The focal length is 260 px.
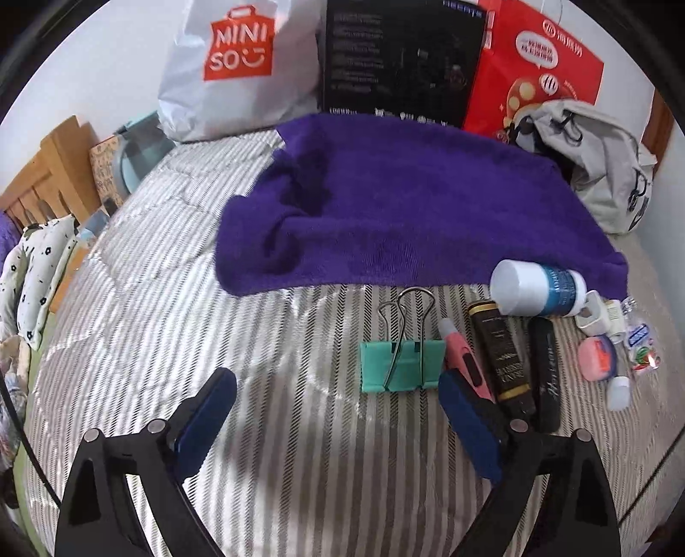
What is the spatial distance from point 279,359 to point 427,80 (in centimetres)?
38.2

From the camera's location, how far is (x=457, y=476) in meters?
0.099

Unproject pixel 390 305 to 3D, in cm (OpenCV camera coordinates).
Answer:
(3.0, 0.5, 15.4)

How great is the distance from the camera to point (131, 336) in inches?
5.31

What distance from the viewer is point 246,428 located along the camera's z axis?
0.368 ft

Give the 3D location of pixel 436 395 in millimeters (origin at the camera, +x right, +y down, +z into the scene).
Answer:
(51, 51, 124)

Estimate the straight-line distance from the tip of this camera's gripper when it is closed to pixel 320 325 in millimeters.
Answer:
26

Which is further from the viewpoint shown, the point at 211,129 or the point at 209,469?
the point at 211,129

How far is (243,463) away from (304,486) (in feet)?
0.101

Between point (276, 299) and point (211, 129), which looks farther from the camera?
point (211, 129)

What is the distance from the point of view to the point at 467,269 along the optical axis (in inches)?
5.93

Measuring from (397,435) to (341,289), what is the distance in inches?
3.51

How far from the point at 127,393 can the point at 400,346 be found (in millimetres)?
163

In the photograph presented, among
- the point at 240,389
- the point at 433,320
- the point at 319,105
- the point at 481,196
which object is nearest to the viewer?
the point at 240,389

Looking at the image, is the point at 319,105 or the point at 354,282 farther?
the point at 319,105

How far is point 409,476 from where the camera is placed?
0.101 meters

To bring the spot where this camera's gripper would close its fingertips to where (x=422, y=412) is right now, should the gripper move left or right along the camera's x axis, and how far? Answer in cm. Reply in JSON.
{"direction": "right", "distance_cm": 4.2}

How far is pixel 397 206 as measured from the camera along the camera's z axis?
0.200 meters

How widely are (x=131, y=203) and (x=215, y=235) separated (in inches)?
6.29

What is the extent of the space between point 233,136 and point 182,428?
37.0 centimetres

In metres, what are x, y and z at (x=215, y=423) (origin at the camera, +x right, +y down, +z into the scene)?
(-0.047, 0.048, 0.084)

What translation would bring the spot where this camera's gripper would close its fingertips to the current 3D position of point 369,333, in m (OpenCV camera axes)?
(0.017, -0.015, 0.013)

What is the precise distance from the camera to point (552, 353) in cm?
12.5

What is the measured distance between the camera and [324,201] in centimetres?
19.8

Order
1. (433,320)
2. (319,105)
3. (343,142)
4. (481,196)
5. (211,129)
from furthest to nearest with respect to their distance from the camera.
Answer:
(319,105)
(211,129)
(343,142)
(481,196)
(433,320)

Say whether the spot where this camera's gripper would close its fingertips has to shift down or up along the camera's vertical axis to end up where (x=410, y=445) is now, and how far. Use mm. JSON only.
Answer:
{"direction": "down", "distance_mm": 37}

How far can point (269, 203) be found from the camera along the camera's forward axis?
139 millimetres
